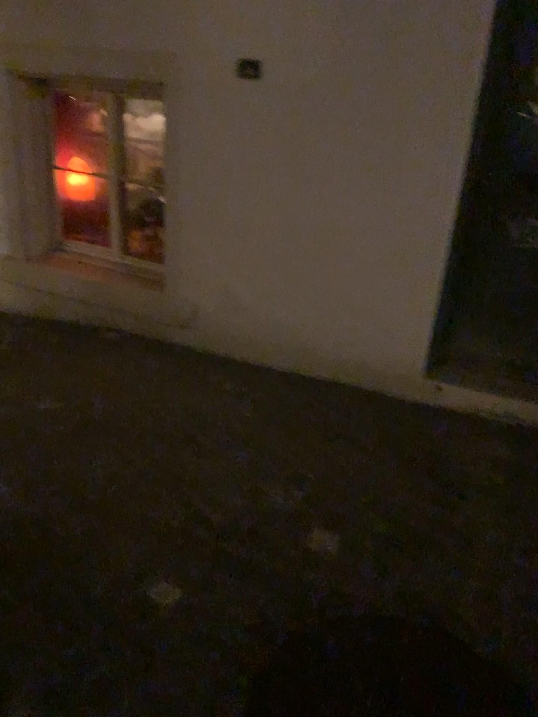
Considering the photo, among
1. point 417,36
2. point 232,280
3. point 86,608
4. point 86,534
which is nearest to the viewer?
point 86,608

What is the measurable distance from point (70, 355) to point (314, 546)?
1781 mm

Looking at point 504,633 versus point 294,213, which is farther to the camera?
point 294,213

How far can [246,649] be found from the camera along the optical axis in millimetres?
1519

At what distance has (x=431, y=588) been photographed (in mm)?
1752

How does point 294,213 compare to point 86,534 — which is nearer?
point 86,534

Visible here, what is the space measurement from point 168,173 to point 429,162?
128 cm

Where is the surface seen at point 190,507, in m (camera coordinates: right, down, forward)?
(-0.27, 0.54, 2.04)

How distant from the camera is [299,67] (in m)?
2.50

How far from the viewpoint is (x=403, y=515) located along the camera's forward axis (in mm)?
2031

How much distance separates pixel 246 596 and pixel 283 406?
109 cm

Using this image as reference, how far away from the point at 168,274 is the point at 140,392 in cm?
73

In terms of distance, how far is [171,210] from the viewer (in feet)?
9.91

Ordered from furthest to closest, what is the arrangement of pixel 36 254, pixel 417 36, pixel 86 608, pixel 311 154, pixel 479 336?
1. pixel 36 254
2. pixel 479 336
3. pixel 311 154
4. pixel 417 36
5. pixel 86 608

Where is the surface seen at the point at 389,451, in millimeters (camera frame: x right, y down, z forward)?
(486, 401, 2367)

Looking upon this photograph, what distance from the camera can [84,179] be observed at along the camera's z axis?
3.73 metres

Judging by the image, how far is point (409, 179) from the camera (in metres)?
2.46

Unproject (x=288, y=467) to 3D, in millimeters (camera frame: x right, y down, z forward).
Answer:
(79, 446, 2254)

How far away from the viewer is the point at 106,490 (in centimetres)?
211

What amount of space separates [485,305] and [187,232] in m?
1.50

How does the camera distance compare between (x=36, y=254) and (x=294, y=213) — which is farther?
(x=36, y=254)

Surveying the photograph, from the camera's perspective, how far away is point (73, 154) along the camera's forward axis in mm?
3877

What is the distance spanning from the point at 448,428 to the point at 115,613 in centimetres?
155
